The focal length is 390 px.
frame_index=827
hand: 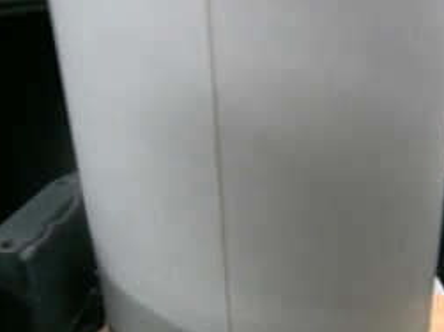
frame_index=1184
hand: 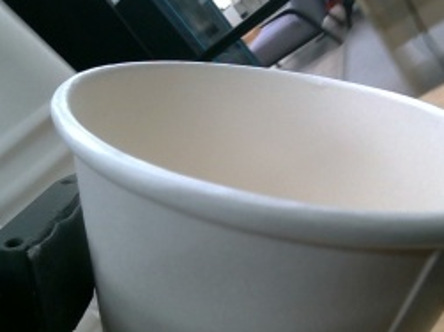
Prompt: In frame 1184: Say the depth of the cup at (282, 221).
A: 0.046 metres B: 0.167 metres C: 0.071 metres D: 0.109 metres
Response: A: 0.046 metres

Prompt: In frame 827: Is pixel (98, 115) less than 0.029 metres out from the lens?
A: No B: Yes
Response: A: No

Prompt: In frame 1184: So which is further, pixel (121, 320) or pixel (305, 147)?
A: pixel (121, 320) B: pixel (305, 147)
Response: B: pixel (305, 147)

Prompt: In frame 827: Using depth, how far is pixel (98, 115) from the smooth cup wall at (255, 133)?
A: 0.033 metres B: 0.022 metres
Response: B: 0.022 metres

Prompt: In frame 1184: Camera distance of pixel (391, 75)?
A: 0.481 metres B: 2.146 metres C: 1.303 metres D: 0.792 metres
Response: B: 2.146 metres

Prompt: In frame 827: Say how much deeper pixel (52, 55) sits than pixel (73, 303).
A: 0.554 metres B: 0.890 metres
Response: B: 0.890 metres

